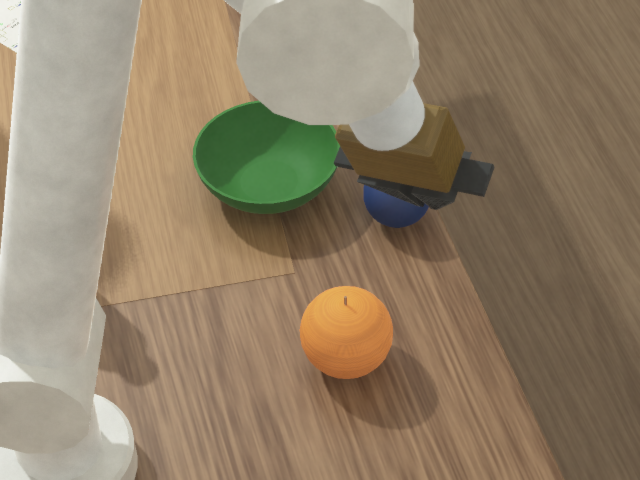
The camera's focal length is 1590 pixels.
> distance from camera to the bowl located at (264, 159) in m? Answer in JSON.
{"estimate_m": 1.62}
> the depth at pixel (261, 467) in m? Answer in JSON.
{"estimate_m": 1.37}
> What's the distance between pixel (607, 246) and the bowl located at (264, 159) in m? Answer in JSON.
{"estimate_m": 1.22}
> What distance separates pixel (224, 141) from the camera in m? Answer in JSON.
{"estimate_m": 1.61}
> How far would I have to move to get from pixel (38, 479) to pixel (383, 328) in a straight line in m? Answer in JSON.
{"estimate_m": 0.32}
